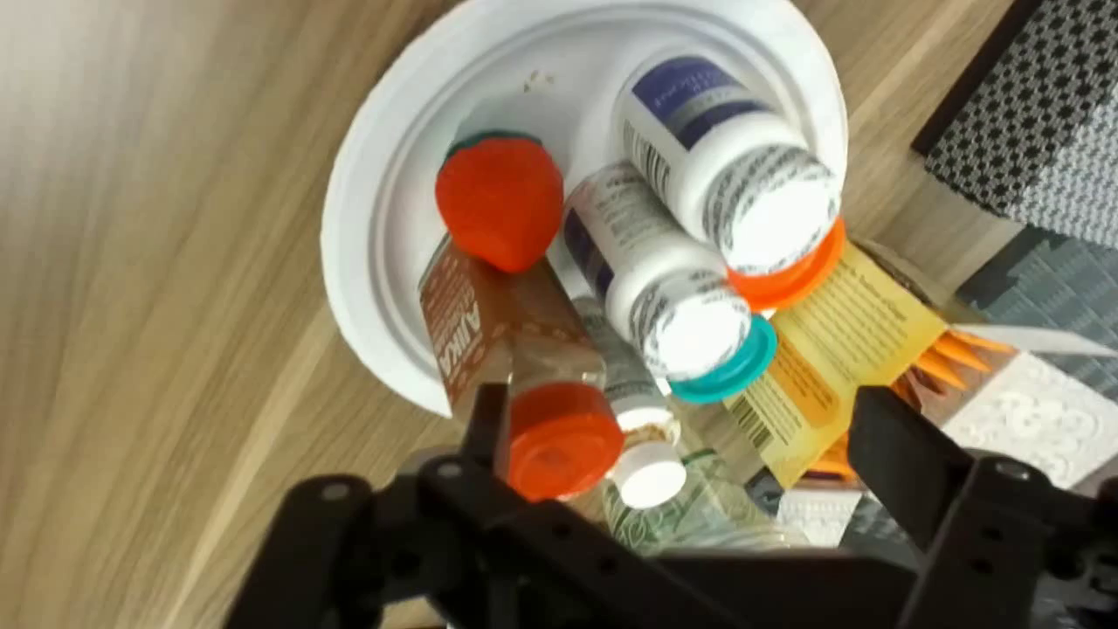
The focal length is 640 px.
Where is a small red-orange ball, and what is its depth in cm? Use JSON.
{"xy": [500, 196], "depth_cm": 20.9}
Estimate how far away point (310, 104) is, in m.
0.211
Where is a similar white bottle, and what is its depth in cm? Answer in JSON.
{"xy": [646, 254], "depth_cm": 21.6}
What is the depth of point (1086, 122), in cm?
23.9
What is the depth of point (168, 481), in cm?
29.8
